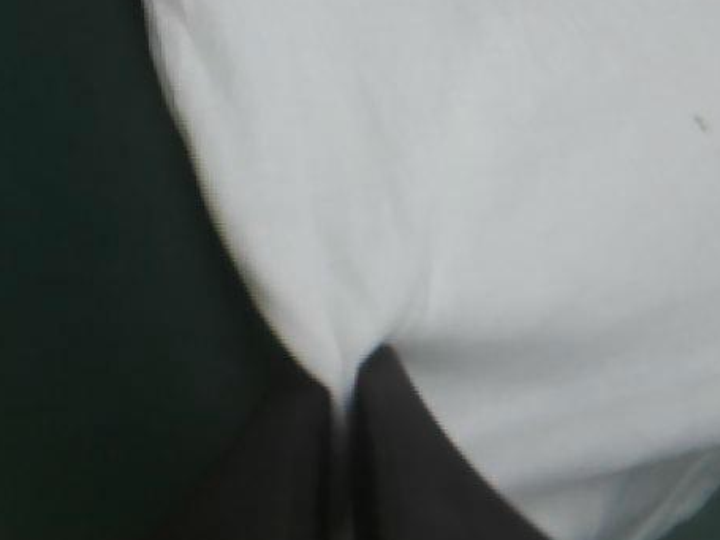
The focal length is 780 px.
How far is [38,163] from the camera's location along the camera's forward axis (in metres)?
0.206

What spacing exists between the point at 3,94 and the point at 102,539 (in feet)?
0.388

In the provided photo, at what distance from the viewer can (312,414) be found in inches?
3.77

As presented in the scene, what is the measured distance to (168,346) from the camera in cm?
19.7

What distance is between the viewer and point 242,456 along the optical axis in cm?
8.7

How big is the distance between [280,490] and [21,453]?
0.429 feet

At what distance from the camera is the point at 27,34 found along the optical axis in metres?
0.215

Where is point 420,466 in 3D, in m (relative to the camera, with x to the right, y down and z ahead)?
(0.006, 0.020, 0.085)

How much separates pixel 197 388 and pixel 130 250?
4.0 cm

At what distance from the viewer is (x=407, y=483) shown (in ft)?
0.269

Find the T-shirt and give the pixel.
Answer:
(521,171)

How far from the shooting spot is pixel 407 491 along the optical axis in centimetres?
8.0

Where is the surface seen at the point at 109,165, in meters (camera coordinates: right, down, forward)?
(-0.067, -0.028, 0.207)

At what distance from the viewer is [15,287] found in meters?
0.197
